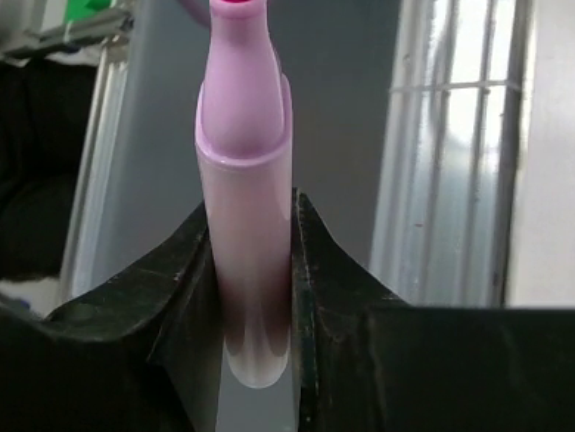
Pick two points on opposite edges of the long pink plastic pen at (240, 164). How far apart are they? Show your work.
Real size ≈ 1.4 cm
Edge pixels: (199, 164), (291, 164)
Size in pixels = 291 - 199 = 92 px
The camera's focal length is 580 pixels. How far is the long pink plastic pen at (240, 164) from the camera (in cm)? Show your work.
Depth = focal length · real size / size in pixels = 580 · 1.4 / 92 = 8.8 cm
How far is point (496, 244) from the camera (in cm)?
35.9
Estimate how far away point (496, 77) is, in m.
0.381
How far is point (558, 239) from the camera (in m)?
0.336
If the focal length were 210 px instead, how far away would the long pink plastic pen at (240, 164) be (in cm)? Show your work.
Depth = focal length · real size / size in pixels = 210 · 1.4 / 92 = 3.2 cm
